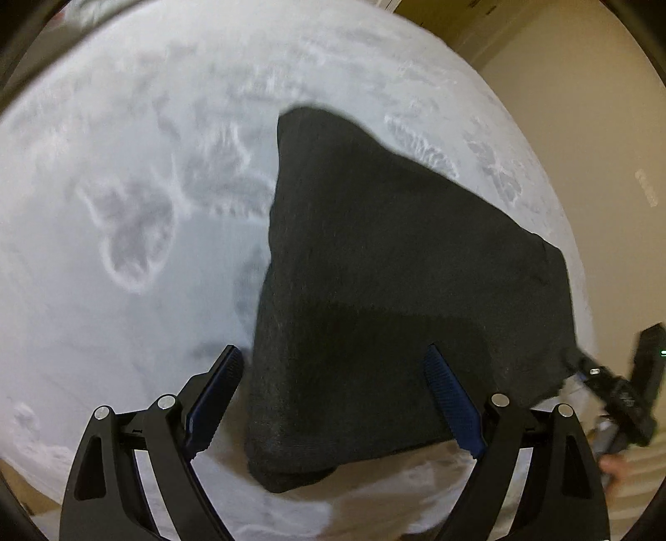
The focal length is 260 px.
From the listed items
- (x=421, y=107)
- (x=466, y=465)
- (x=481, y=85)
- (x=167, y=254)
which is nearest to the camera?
(x=167, y=254)

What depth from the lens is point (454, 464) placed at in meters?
0.14

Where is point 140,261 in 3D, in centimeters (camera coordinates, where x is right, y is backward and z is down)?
(-10.6, -11.0, -1.1)

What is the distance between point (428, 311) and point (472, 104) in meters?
0.57

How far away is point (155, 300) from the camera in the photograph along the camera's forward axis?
10.8cm

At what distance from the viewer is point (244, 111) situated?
17.1 cm

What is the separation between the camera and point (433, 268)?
0.507 feet

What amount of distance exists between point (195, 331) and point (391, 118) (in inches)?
10.99

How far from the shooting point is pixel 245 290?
13.0 cm

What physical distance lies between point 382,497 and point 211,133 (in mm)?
279

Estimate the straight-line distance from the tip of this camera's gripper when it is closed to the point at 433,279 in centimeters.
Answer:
7.4

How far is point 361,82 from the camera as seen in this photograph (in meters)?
0.26

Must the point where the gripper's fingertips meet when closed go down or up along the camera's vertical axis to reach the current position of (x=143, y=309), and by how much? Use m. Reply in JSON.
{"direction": "up", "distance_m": 0.020}

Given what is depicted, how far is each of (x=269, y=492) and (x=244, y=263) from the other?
0.415 feet

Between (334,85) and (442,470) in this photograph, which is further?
(334,85)

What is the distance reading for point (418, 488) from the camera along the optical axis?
0.13 m

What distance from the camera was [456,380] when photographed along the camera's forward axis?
0.262 ft

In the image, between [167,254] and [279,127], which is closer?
[167,254]

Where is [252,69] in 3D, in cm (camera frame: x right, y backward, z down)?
(-9.0, -19.7, -22.7)

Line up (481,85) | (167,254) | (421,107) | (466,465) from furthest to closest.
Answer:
(481,85), (421,107), (466,465), (167,254)

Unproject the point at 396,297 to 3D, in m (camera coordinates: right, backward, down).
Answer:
(0.033, -0.139, 0.009)

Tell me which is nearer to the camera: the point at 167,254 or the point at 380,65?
the point at 167,254

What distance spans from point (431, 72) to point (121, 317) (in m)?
0.66

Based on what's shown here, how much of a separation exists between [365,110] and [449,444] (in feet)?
1.04

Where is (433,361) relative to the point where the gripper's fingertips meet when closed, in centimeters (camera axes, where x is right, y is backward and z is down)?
(4.3, 2.8, 0.1)

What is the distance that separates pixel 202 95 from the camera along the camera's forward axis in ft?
0.53

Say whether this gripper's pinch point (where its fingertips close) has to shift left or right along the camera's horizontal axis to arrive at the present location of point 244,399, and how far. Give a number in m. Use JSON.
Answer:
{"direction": "left", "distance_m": 0.045}
